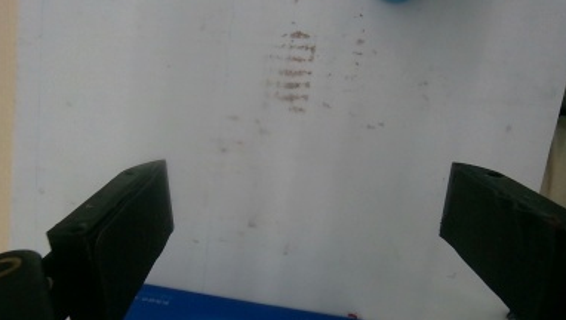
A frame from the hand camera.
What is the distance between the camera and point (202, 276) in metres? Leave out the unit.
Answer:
0.308
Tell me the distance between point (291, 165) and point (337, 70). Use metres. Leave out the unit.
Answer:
0.093
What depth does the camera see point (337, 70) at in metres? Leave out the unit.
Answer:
0.283
